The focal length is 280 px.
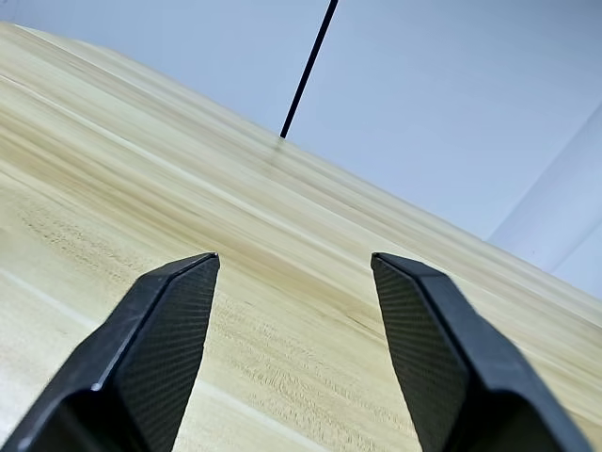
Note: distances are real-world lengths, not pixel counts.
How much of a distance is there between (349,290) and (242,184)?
0.198 meters

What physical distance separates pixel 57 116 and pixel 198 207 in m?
0.198

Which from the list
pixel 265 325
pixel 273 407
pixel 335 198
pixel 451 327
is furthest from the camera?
pixel 335 198

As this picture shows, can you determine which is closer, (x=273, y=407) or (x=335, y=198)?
(x=273, y=407)

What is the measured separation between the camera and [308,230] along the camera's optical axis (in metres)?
0.319

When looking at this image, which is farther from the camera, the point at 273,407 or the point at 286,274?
the point at 286,274

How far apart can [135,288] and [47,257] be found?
12.9 cm

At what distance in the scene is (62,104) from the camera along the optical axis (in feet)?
1.089

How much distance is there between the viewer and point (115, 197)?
8.83 inches

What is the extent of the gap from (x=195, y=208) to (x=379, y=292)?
0.686 feet

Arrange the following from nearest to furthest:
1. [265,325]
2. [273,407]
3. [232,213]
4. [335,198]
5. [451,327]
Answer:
[451,327]
[273,407]
[265,325]
[232,213]
[335,198]

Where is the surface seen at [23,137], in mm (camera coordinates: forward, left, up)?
(242, 239, 91)

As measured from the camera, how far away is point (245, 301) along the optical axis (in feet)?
0.607

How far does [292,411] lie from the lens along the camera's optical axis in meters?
0.137

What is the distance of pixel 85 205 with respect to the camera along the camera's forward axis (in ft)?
0.661

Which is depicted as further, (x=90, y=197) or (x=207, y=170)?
(x=207, y=170)

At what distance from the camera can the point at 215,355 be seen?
0.146 metres

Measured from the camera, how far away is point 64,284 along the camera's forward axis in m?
0.144

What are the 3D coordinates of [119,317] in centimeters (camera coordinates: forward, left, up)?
(6.0, 3.8, -1.6)

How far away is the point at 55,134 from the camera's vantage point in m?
0.268

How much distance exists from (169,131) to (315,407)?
1.365ft

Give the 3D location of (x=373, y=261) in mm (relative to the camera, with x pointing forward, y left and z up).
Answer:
(100, -26, -6)
